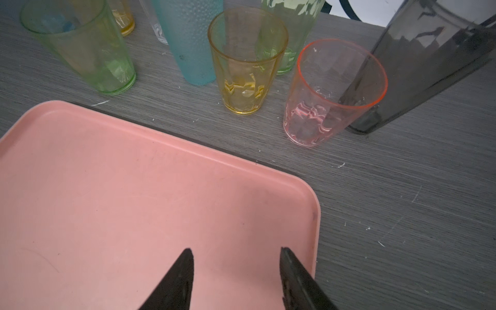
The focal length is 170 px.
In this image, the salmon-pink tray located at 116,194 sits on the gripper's left.
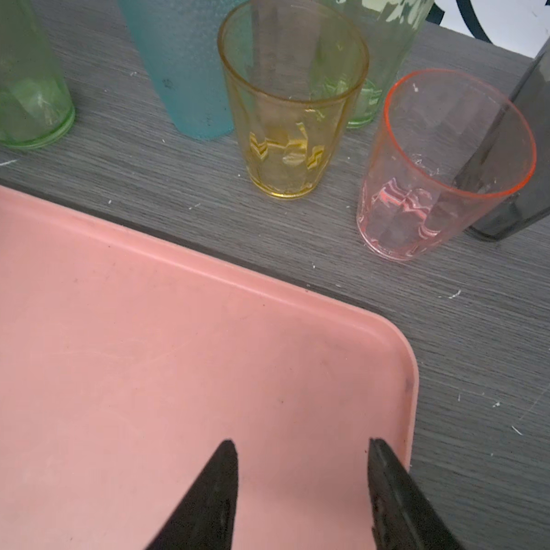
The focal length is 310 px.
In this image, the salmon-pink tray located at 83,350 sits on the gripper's left.
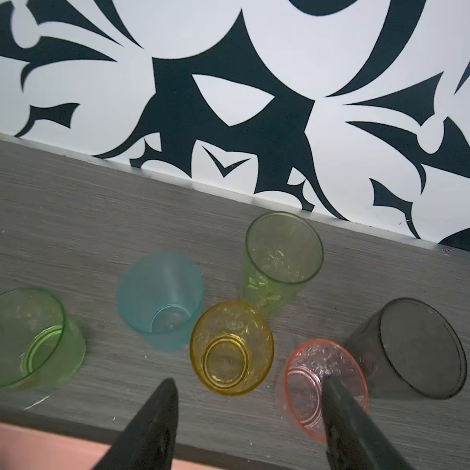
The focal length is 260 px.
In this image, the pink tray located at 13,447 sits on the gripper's left.
